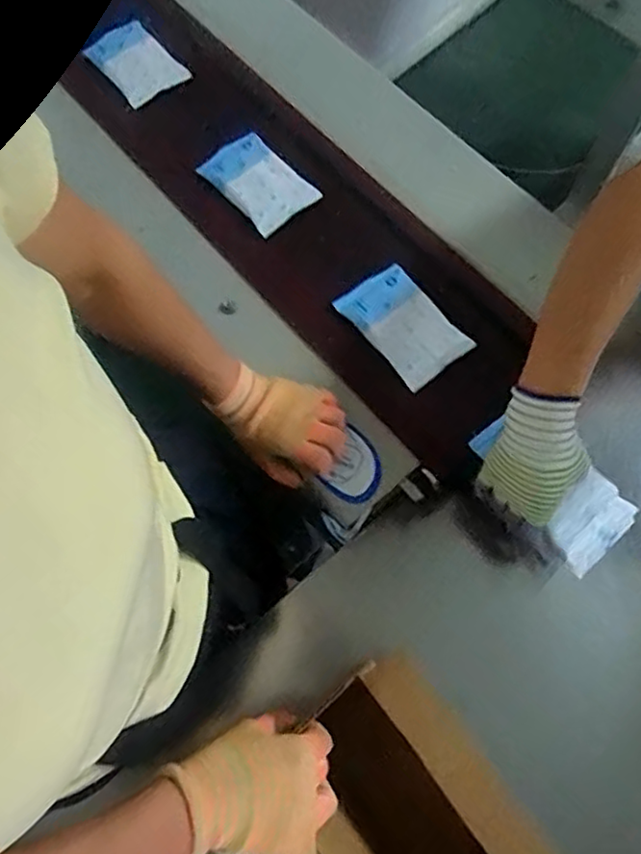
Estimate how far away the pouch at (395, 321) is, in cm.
68.9
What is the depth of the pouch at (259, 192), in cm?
75.6
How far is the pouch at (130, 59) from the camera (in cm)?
81.4
